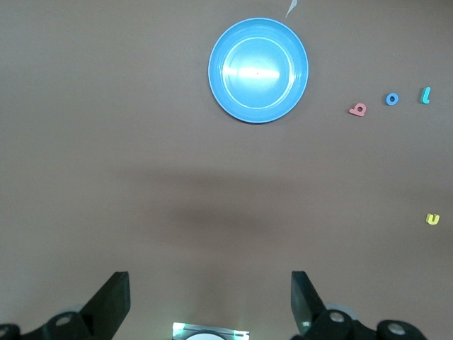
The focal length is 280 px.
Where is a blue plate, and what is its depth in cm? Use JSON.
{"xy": [258, 60], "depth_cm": 54.8}
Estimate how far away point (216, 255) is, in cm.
64.7
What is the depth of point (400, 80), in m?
0.565
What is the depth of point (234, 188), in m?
0.613
